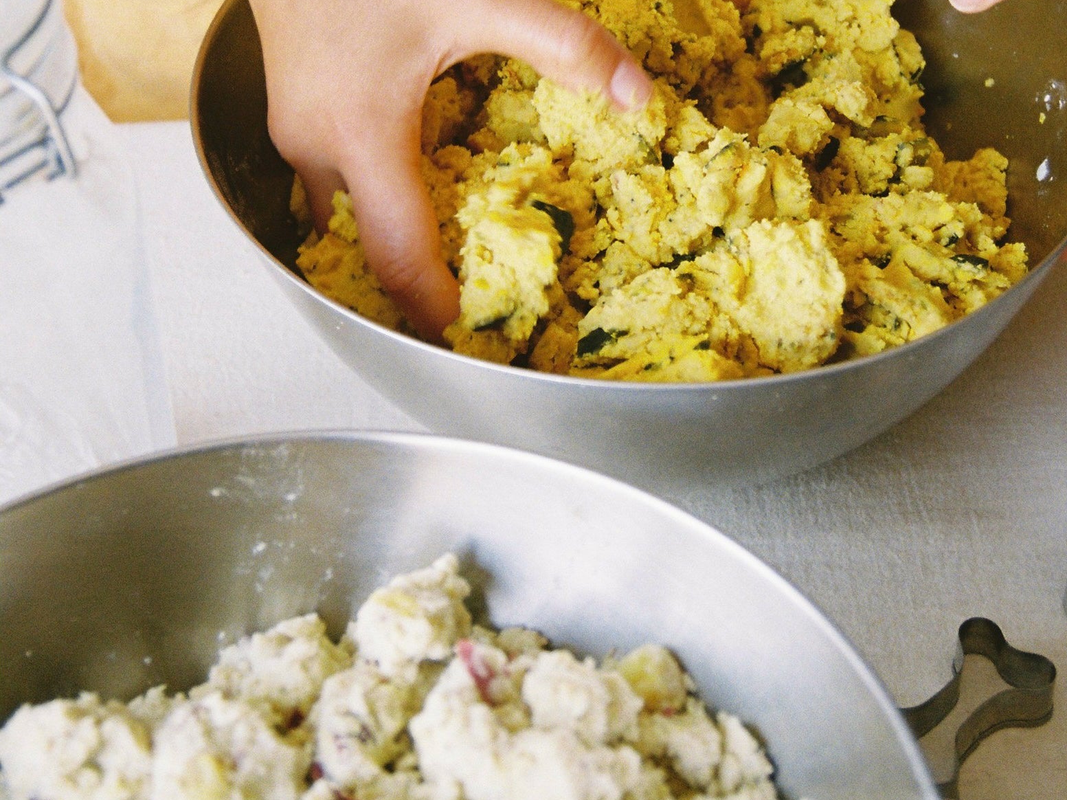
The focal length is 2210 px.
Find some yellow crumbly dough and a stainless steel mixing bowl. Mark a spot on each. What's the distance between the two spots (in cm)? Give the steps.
Yellow crumbly dough: at (699, 173), depth: about 67.1 cm
Stainless steel mixing bowl: at (967, 102), depth: about 79.2 cm
Offset across the image: about 10.2 cm
Depth offset = 79.2 - 67.1 = 12.1 cm
Straight-line distance = sqrt(offset across the image^2 + depth offset^2) = sqrt(10.2^2 + 12.1^2) = 15.8 cm
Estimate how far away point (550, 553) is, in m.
0.578
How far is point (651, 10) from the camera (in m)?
0.747
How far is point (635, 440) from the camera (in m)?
0.614
